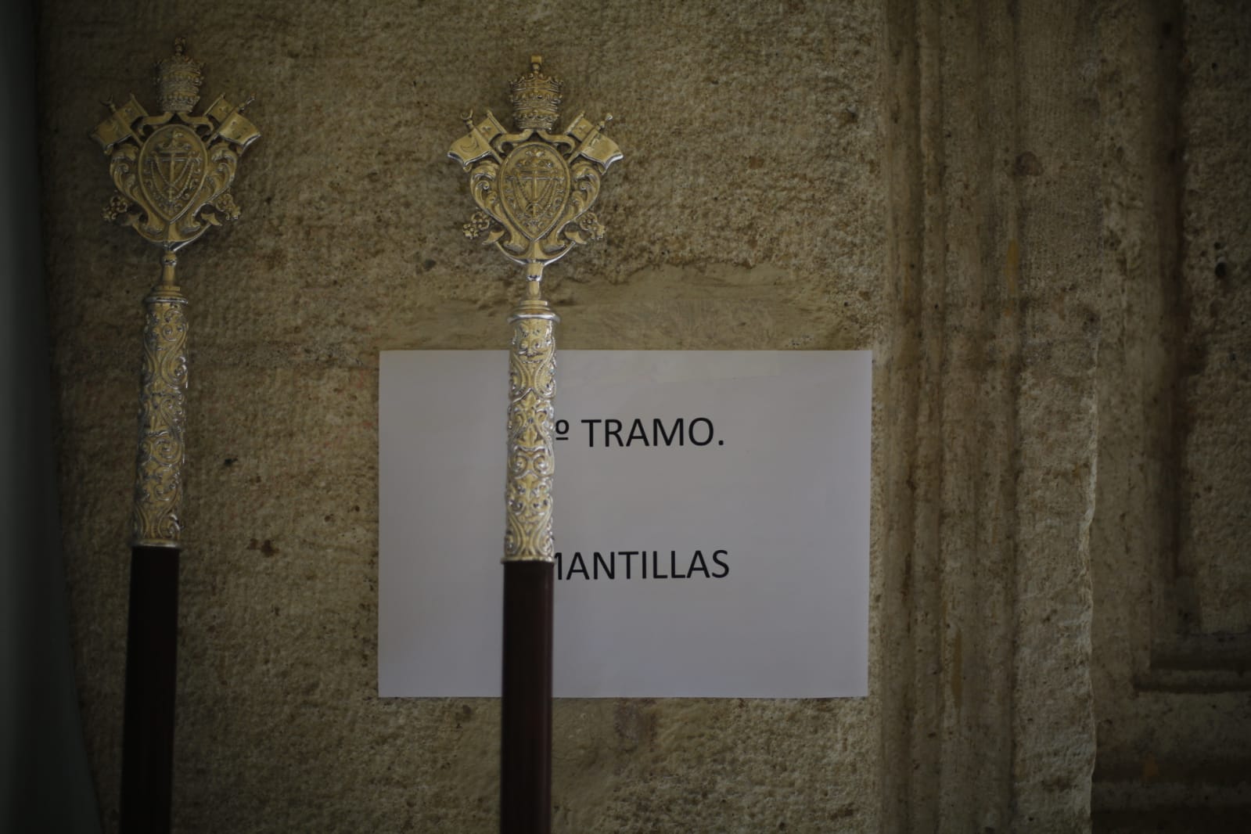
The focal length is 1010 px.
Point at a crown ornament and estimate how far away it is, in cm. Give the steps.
Location: (536, 175)
Endpoints: (530, 298), (538, 55)
Apparent size = sqrt((538 - 530)**2 + (298 - 55)**2) = 243 px
Physical size ~ 13.9 cm
Distance = focal length * physical size / apparent size = 1010 * 13.9 / 243 = 57.8 cm
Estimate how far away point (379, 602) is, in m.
0.617
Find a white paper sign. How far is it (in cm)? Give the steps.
Location: (637, 523)
Endpoints: (382, 523), (866, 523)
Apparent size = 866 - 382 = 484 px
Physical size ~ 29.7 cm
Distance = focal length * physical size / apparent size = 1010 * 29.7 / 484 = 62.0 cm
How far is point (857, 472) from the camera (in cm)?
62.4
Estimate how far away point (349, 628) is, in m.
0.618
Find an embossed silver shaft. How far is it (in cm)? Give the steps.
Location: (162, 416)
Endpoints: (156, 547), (169, 252)
Apparent size = sqrt((169 - 156)**2 + (547 - 252)**2) = 295 px
Physical size ~ 16.6 cm
Distance = focal length * physical size / apparent size = 1010 * 16.6 / 295 = 56.8 cm
